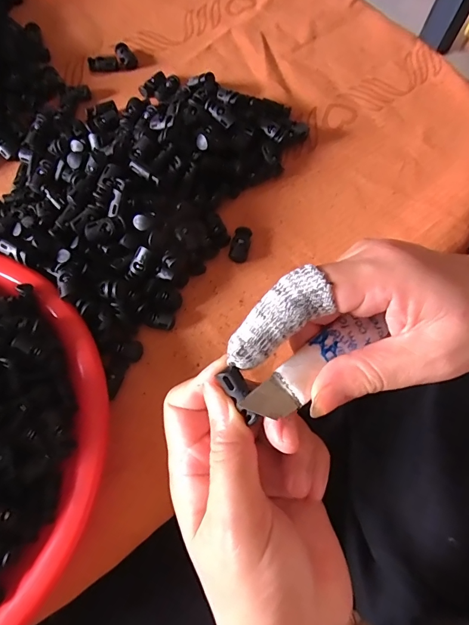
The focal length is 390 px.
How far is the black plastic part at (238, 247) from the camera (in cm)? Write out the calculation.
Opposite edges: (244, 226), (236, 263)
True size ≈ 2.9 cm
Size in the image = sqrt((244 - 236)^2 + (263 - 226)^2) = 38 px
Depth = focal length * true size / size in the image = 390 * 2.9 / 38 = 29.8 cm
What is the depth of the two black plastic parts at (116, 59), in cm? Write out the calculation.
Opposite edges: (87, 61), (136, 56)
True size ≈ 4.7 cm
Size in the image = sqrt((136 - 87)^2 + (61 - 56)^2) = 49 px
Depth = focal length * true size / size in the image = 390 * 4.7 / 49 = 37.4 cm
